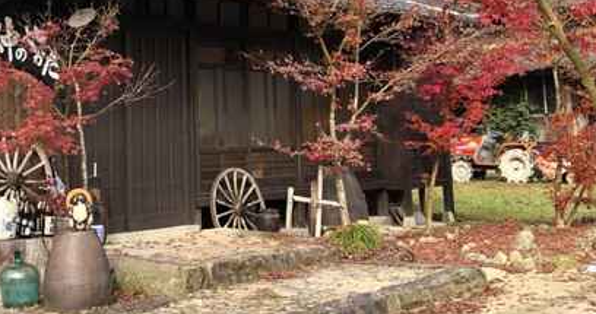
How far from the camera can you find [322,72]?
42.3 feet

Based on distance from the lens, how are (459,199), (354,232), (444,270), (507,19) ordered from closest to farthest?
(507,19), (444,270), (354,232), (459,199)

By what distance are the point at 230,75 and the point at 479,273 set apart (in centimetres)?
541

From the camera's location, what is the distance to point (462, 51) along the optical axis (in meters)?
13.4

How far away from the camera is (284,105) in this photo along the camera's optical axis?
1397 cm

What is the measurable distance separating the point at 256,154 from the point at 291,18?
2564mm

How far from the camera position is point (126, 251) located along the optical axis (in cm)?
961

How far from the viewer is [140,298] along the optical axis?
27.7 feet

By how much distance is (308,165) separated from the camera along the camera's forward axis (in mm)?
14203

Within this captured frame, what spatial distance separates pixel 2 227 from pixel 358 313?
4.07 meters

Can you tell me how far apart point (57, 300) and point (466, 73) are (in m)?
8.46

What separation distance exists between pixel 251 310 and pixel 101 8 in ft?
17.0

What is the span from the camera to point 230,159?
509 inches

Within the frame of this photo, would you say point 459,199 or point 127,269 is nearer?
point 127,269

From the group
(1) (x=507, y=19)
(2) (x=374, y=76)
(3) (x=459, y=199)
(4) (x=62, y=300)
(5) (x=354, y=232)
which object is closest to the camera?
(1) (x=507, y=19)

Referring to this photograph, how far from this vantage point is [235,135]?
1313 centimetres

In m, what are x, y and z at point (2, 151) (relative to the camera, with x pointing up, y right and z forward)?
(0.07, -3.58, 9.41)

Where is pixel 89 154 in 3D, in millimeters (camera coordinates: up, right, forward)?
(39, -2873, 10831)

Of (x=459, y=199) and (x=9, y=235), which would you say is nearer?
(x=9, y=235)

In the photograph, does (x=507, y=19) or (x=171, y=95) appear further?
(x=171, y=95)

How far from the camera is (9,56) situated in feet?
31.7

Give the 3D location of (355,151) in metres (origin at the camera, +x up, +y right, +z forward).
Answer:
(0.09, 0.84, 11.95)

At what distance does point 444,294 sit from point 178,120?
5.11 meters
